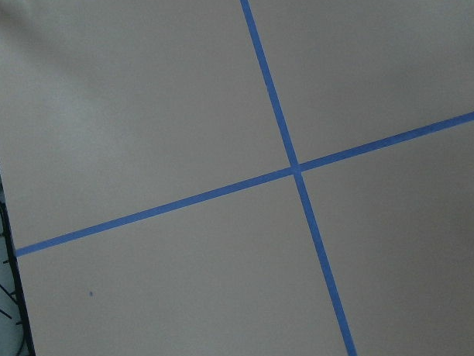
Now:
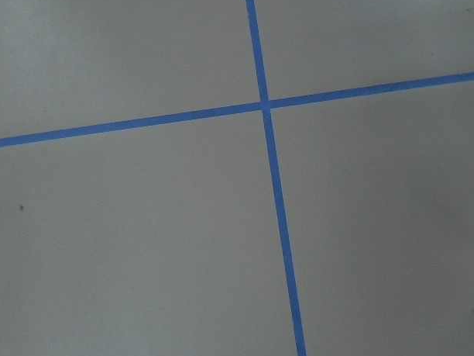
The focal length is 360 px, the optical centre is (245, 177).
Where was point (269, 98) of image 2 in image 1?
[299, 162]
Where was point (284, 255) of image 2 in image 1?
[337, 315]
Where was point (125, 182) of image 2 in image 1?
[177, 260]
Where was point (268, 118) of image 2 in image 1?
[300, 181]
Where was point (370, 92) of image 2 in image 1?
[399, 140]
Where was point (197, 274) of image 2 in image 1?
[255, 342]
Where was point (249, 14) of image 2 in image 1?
[267, 86]
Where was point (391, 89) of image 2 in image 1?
[420, 134]
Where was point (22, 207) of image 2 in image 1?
[91, 293]
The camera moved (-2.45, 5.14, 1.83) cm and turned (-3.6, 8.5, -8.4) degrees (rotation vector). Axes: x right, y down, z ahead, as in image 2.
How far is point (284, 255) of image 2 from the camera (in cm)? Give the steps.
Same point in image 1: (337, 315)
Lens distortion: small
Without the rotation = (337, 315) rotated by (3.6, -8.5, 8.4) degrees = (262, 295)
Shift in y = 295 - 255 = 40 px
Pixels from centre = 295 - 177 = 118 px
Depth = (focal length · move down - pixels from centre · move ahead) / shift = (360 · 5.14 - 118 · 1.83) / 40 = (1850.4 - 215.94) / 40 = 1634.46 / 40 = 40.9 cm
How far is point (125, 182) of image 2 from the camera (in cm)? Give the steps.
Same point in image 1: (177, 260)
Lens distortion: small
Without the rotation = (177, 260) rotated by (3.6, -8.5, 8.4) degrees = (111, 224)
Shift in y = 224 - 182 = 42 px
Pixels from centre = 224 - 177 = 47 px
Depth = (focal length · move down - pixels from centre · move ahead) / shift = (360 · 5.14 - 47 · 1.83) / 42 = (1850.4 - 86.01) / 42 = 1764.39 / 42 = 42.0 cm
